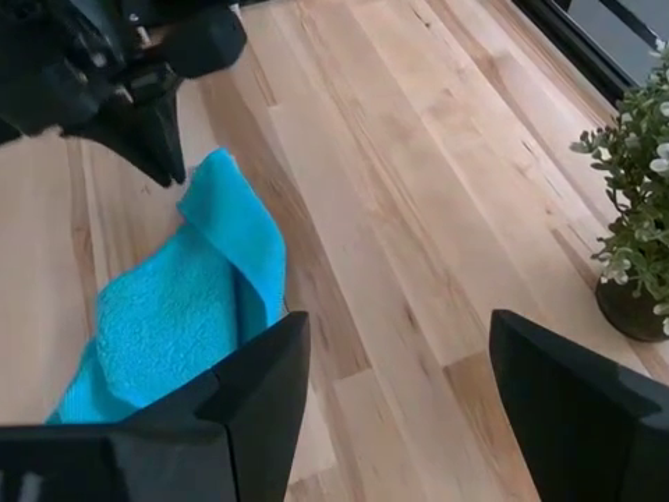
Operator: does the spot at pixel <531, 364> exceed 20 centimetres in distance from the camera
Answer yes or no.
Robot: no
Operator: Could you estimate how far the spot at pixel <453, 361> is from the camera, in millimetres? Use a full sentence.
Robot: The camera sees the spot at pixel <453, 361> at a depth of 314 millimetres.
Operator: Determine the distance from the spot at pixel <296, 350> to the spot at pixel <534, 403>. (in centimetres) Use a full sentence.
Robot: The straight-line distance between the spot at pixel <296, 350> and the spot at pixel <534, 403> is 4.6 centimetres.
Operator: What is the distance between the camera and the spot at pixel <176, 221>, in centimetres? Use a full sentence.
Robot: The spot at pixel <176, 221> has a depth from the camera of 38.7 centimetres.
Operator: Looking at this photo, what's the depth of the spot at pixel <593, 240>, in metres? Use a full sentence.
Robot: The camera sees the spot at pixel <593, 240> at a depth of 0.356 metres.
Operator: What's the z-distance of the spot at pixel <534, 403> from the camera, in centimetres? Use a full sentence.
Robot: Relative to the camera, the spot at pixel <534, 403> sits at a depth of 8.1 centimetres.
